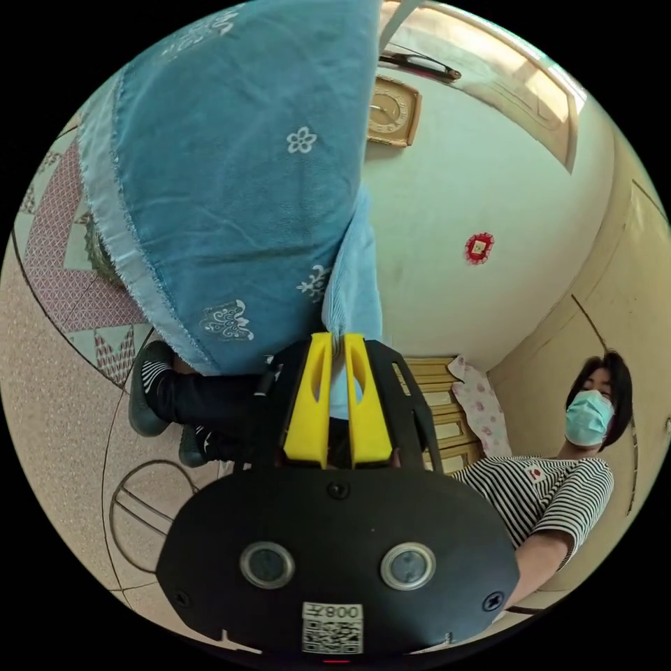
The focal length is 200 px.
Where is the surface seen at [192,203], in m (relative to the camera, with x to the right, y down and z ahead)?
(-0.179, -0.171, 0.164)

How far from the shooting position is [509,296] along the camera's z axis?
1788 millimetres

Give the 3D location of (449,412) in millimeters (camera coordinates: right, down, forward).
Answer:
(1535, 970, 2325)

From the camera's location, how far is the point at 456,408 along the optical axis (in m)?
2.35

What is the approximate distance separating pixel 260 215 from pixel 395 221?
4.689 feet

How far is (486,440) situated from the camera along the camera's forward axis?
193.7 centimetres

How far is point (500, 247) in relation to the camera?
133.3 centimetres

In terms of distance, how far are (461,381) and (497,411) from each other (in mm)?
824

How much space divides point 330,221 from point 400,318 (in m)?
2.07

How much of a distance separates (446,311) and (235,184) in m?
2.35

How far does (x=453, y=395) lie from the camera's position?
245.4 centimetres

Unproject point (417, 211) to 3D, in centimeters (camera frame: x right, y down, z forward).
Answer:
(60.0, -96.9, 120.1)

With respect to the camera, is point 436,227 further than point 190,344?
Yes

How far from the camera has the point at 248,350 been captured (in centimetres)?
39.2

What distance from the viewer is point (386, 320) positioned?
215.8 cm

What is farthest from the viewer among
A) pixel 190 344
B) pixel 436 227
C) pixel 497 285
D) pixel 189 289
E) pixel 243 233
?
pixel 497 285

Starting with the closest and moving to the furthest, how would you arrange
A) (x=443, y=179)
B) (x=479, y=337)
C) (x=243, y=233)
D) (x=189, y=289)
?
(x=243, y=233), (x=189, y=289), (x=443, y=179), (x=479, y=337)

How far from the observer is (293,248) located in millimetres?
229

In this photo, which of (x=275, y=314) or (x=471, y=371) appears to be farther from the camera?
(x=471, y=371)

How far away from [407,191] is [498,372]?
3701 mm

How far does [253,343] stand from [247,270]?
0.17m

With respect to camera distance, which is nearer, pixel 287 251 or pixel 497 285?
pixel 287 251

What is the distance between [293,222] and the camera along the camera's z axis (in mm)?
201
